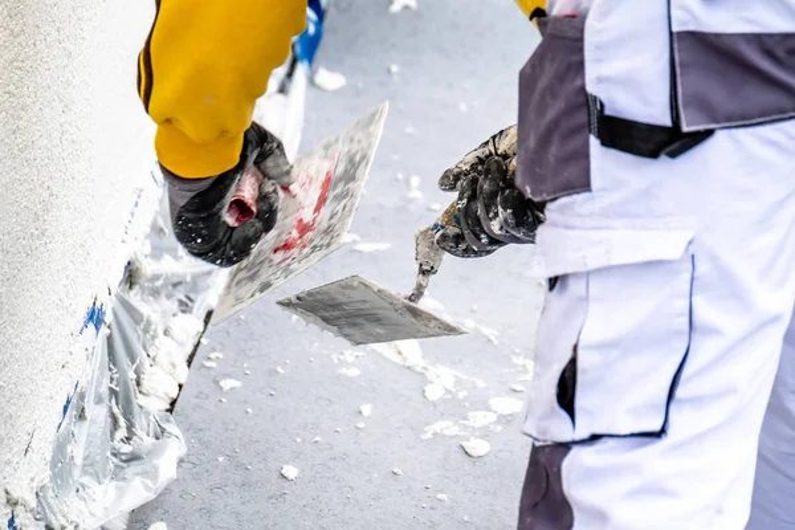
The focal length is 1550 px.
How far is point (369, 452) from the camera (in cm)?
187.8
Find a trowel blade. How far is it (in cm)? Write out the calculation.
Pixel: (308, 215)
Edge pixels: (220, 321), (387, 104)
Size in the image = √((387 - 220)² + (321 - 104)²) = 274 px
Real size ≈ 28.3 cm
Depth = focal length · real size / size in the image = 1550 · 28.3 / 274 = 160.1 cm
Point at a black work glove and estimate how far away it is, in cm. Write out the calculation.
Pixel: (231, 202)
Edge pixels: (186, 249), (282, 146)
Size in the image = √((282 - 186)² + (249 - 146)²) = 141 px
Real size ≈ 14.4 cm
Depth = focal length · real size / size in the image = 1550 · 14.4 / 141 = 158.3 cm
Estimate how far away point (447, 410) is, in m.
1.96
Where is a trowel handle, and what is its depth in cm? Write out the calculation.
Pixel: (429, 252)
Edge pixels: (412, 302), (453, 202)
Size in the image = √((453 - 412)² + (302 - 202)²) = 108 px
Real size ≈ 11.9 cm
Depth = focal length · real size / size in the image = 1550 · 11.9 / 108 = 170.8 cm
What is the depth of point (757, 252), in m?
1.21
